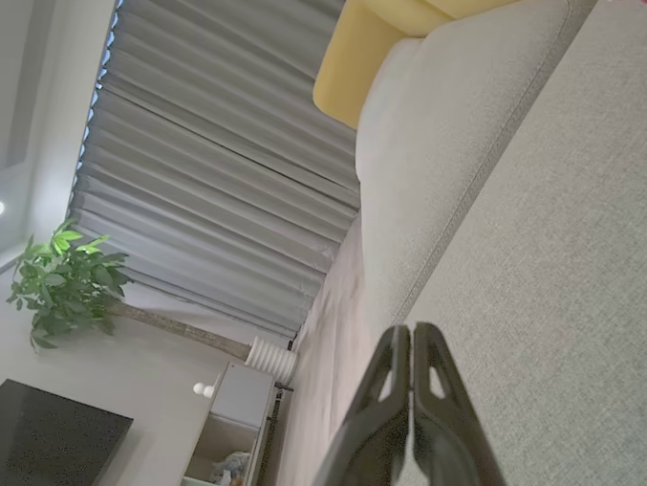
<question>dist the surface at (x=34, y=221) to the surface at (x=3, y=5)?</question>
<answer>1.65 m</answer>
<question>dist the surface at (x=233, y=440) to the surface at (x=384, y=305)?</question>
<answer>2.53 m</answer>
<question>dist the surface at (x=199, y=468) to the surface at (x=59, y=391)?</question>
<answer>0.95 m</answer>
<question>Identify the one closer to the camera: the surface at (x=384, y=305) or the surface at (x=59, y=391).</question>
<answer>The surface at (x=384, y=305)</answer>
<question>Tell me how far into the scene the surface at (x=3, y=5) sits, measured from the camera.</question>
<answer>3.06 m</answer>
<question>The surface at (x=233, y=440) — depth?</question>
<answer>2.87 m</answer>
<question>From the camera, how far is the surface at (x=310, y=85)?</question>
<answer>3.67 m</answer>
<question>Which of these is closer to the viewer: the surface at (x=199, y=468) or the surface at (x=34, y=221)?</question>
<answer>The surface at (x=199, y=468)</answer>
